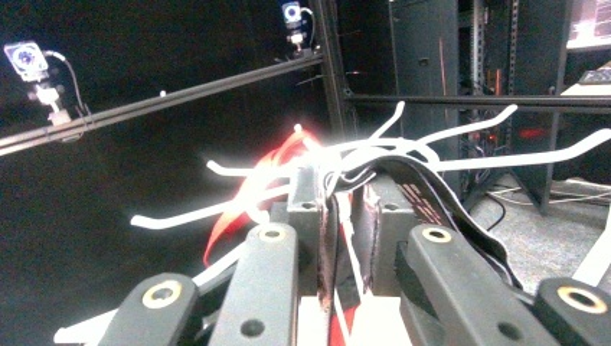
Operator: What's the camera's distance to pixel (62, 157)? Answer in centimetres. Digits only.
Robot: 93.8
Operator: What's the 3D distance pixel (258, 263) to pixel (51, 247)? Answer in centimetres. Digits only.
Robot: 122.5
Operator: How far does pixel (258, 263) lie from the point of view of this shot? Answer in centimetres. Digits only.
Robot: 6.3
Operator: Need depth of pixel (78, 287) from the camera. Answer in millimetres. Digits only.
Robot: 1042
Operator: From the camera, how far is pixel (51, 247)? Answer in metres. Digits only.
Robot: 0.975
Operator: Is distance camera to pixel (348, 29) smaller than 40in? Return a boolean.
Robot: False
